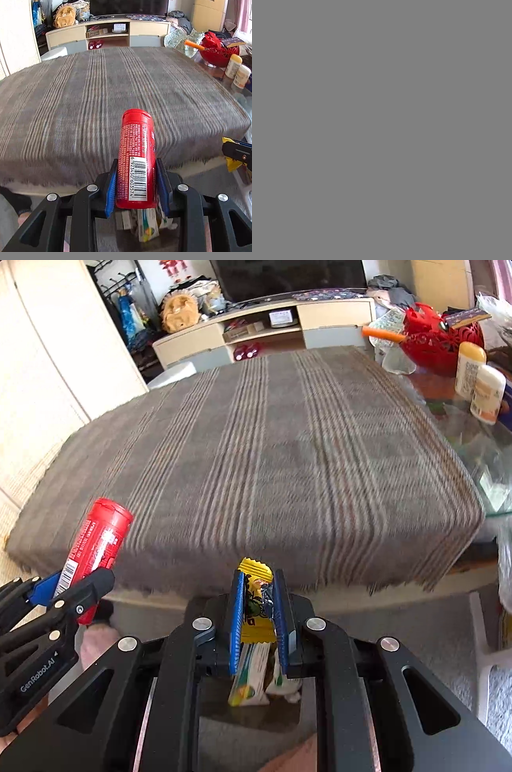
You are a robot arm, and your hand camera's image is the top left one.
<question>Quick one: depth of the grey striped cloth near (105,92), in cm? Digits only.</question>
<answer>31.4</answer>
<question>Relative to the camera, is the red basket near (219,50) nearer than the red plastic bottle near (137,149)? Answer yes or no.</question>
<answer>no</answer>
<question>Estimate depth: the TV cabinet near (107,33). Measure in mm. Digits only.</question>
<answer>1380</answer>
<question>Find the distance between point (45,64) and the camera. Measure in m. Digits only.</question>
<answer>0.497</answer>
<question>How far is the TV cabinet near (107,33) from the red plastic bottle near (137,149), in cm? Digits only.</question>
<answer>173.9</answer>
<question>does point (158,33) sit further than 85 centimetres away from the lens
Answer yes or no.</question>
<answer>yes</answer>
